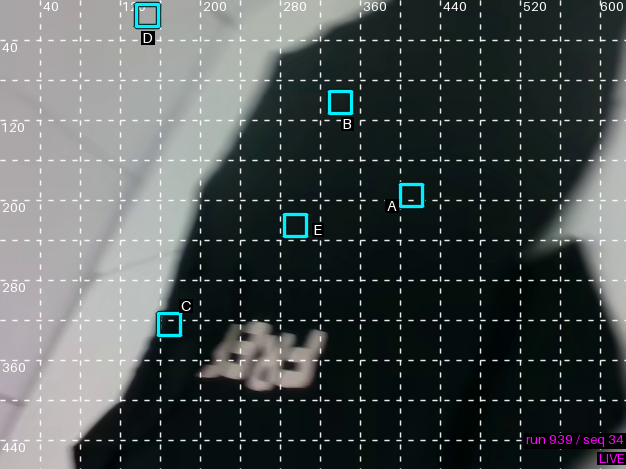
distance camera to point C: 62 centimeters
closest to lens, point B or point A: point A
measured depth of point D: 104 centimeters
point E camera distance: 58 centimeters
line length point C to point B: 30 centimeters
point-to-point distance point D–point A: 77 centimeters
